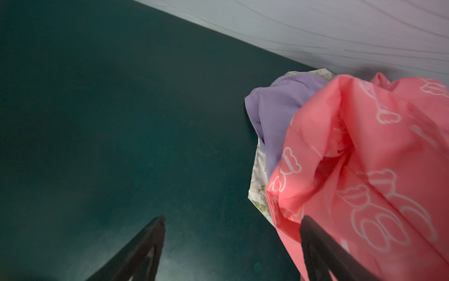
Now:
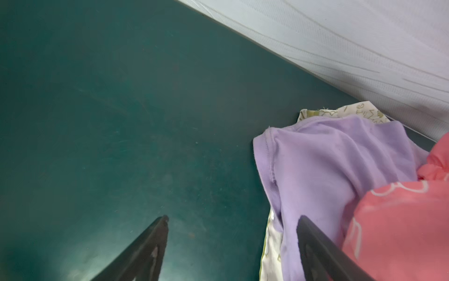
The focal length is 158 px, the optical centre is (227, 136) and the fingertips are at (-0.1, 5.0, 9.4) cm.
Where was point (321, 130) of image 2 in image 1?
[284, 83]
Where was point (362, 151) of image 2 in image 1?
[309, 90]
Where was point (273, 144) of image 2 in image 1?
[256, 97]
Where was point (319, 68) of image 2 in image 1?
[290, 52]
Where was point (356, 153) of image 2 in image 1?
[305, 92]
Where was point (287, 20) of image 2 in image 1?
[261, 23]
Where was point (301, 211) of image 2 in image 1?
[273, 128]
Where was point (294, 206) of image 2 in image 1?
[269, 126]
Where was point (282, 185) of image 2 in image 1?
[262, 117]
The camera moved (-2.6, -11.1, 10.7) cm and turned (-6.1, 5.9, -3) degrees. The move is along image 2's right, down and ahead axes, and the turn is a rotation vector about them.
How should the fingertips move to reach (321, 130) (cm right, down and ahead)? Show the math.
Match in image 1: (284, 83)
Lens distortion: small, but non-square pixels can throw off triangulation
Estimated depth ~ 18.6 cm
Right of the camera = (x - centre x) * depth / focal length = (321 - 227) * 18.6 / 158 = 11.1 cm
Down from the camera = (y - centre y) * depth / focal length = (130 - 136) * 18.6 / 158 = -0.7 cm
Offset = (right, down, depth) - fingertips = (11.1, -0.7, 18.6) - (-0.1, 5.0, 9.4) = (11.2, -5.7, 9.2) cm
Would closing now pinch that exact spot? no
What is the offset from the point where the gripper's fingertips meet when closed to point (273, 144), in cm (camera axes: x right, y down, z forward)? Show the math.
Match in image 1: (256, 97)
Lens distortion: small
Corrected for the turn = (256, 97) rotated by (6.1, -5.9, 3) degrees = (243, 80)
Shift in y = 80 - 144 = -64 px
Pixels from centre = 80 - 136 = -56 px
Depth = (focal length * move down - pixels from centre * move ahead) / shift = (158 * (-11.1) - (-56) * 10.7) / (-64) = (-1753.8 - (-599.2)) / (-64) = -1154.6 / (-64) = 18.0 cm
Right of the camera = (x - centre x) * depth / focal length = (273 - 227) * 18.0 / 158 = 5.2 cm
Down from the camera = (y - centre y) * depth / focal length = (144 - 136) * 18.0 / 158 = 0.9 cm
Offset = (right, down, depth) - fingertips = (5.2, 0.9, 18.0) - (-0.1, 5.0, 9.4) = (5.3, -4.1, 8.6) cm
Would closing now pinch that exact spot? no
